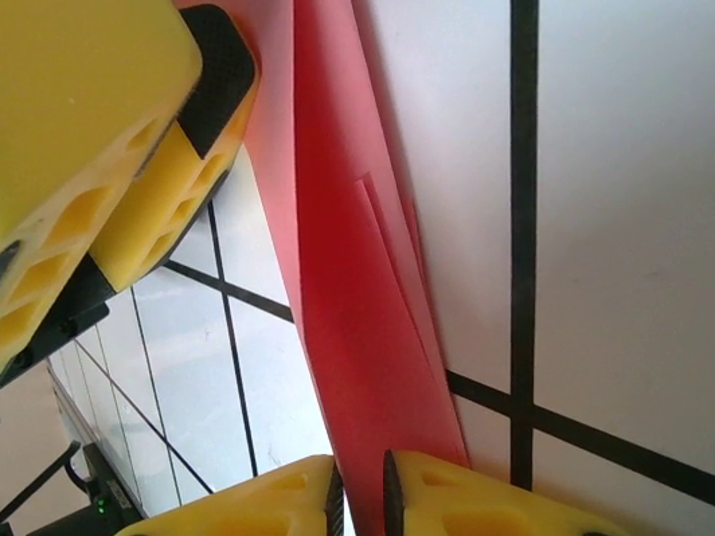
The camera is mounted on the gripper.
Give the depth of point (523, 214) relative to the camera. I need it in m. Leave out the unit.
0.070
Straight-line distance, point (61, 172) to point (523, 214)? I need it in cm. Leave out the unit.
5.8
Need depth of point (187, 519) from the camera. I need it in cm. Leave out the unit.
6.7
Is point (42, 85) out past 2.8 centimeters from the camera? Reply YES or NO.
YES
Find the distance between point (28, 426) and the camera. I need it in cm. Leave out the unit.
63.3
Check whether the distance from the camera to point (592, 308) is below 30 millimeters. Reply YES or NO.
NO
